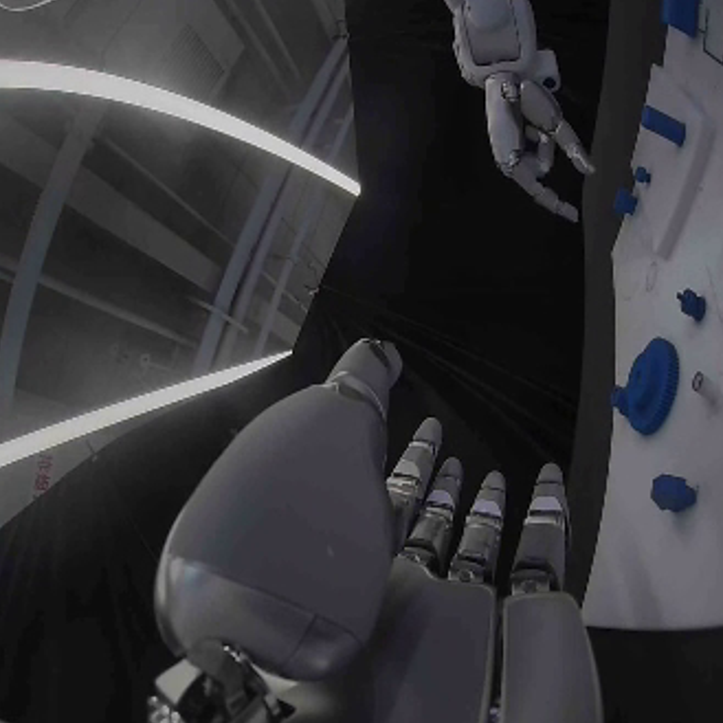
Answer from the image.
> Tell me how far into the scene the spot at (97, 387) sits, measured from the camera. Use feet. Answer in JSON.
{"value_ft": 5.8}
> Seen from the camera, which is farther off, the spot at (102, 341) or the spot at (196, 209)? Answer in JSON.
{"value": "spot at (196, 209)"}
> When you look at this picture and think about how far things are from the camera, which would you say is nearer, the spot at (537, 453) or the spot at (126, 163)? Answer in JSON.
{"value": "spot at (537, 453)"}
> From the spot at (370, 262), how far is the spot at (102, 341)? Use feet. Answer in JSON.
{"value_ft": 6.5}
> Quick one: depth of the spot at (91, 376)? Use feet. Answer in JSON.
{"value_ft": 5.6}
